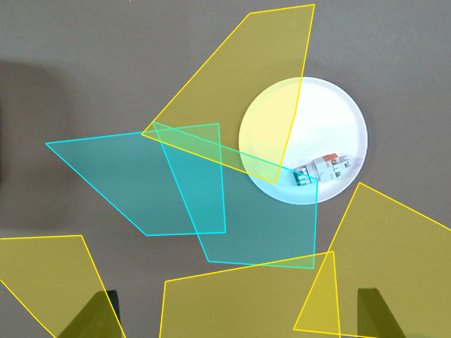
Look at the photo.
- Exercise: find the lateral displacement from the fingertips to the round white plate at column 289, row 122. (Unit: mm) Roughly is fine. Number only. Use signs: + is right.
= 50
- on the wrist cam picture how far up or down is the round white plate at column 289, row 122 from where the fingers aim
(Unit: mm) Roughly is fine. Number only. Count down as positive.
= -50
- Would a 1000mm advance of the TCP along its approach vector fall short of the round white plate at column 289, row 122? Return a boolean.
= false
